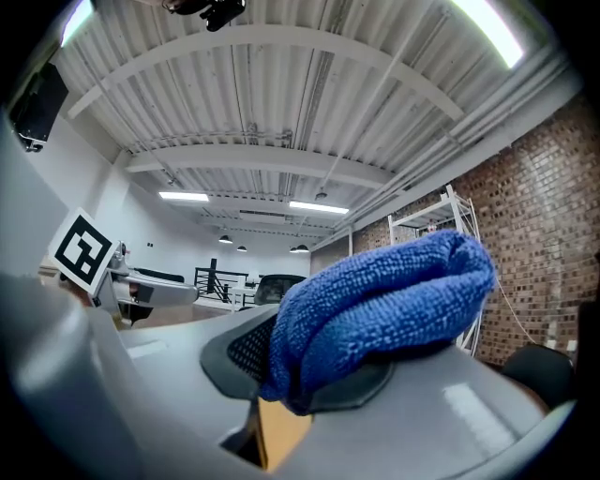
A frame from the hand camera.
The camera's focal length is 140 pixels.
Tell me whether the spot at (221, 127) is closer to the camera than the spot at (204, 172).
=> Yep.
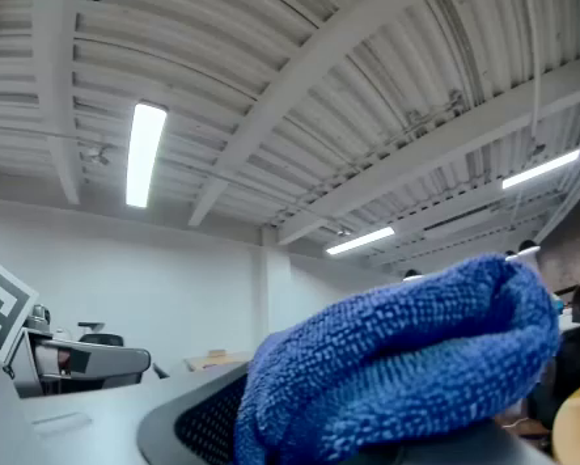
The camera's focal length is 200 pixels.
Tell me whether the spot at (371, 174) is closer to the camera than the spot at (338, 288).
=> Yep.
